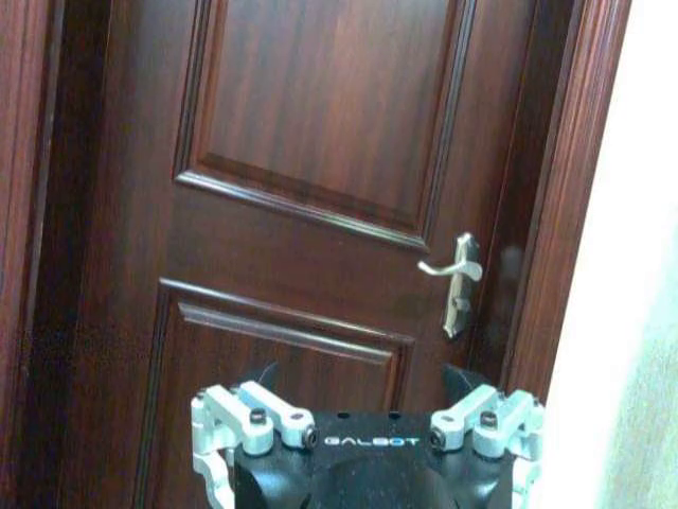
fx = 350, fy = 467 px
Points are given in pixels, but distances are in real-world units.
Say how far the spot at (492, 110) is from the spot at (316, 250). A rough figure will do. That's roughly 0.36 metres.
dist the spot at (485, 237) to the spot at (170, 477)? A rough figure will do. Roughly 0.64 metres.
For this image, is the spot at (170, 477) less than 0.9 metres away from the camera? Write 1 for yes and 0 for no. 1
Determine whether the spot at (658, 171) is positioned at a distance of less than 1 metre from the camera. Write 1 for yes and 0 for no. 1
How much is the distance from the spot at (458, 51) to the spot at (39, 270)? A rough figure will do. ~0.68 metres
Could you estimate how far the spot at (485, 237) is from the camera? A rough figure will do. It's 0.62 metres away.
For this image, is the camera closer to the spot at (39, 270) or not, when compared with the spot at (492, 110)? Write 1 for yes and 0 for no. 1
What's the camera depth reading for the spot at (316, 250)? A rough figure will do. That's 0.59 metres.
